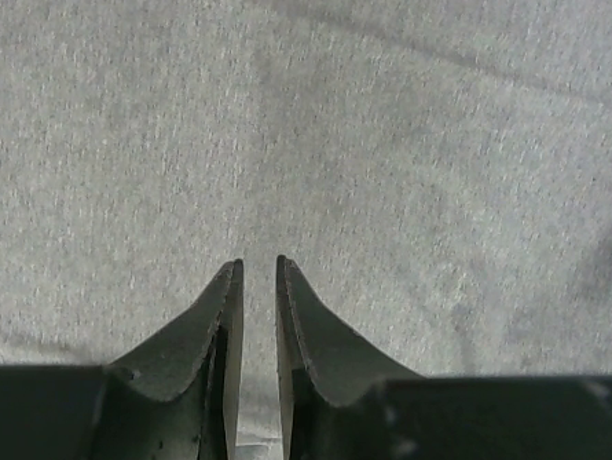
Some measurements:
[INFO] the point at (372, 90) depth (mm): 291
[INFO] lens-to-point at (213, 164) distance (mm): 291
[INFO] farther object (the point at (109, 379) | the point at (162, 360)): point at (162, 360)
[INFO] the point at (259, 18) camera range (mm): 268
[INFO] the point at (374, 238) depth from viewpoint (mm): 321
